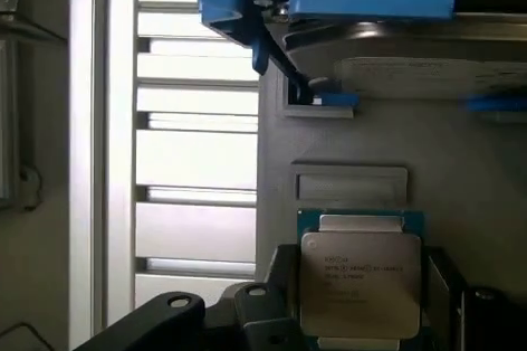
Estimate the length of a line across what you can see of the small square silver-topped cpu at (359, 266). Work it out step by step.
True size ≈ 3.8 cm
Opposite edges: (358, 338), (361, 218)
Size in the image = √((361 − 358)² + (338 − 218)²) = 120 px
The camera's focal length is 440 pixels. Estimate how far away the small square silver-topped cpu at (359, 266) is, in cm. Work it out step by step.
Distance = focal length × true size ÷ size in the image = 440 × 3.8 ÷ 120 = 13.9 cm
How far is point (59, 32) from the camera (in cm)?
103.2
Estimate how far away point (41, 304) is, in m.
1.108
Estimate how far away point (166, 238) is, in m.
0.239
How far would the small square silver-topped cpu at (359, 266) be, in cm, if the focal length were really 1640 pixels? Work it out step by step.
Distance = focal length × true size ÷ size in the image = 1640 × 3.8 ÷ 120 = 51.9 cm
